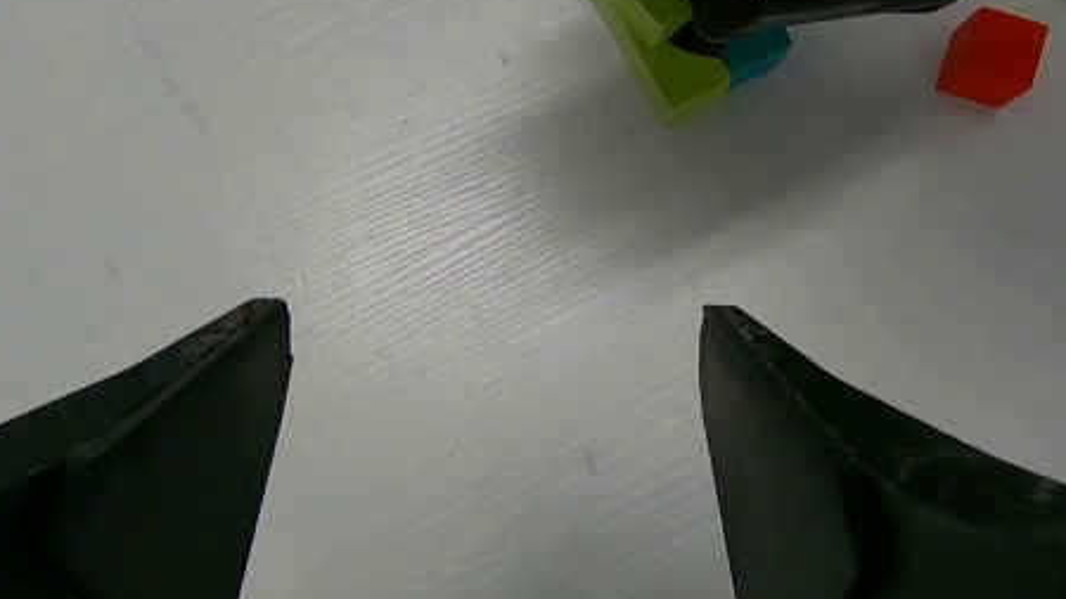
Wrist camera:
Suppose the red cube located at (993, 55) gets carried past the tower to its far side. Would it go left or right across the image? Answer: left
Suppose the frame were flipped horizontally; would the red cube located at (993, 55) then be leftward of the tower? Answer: yes
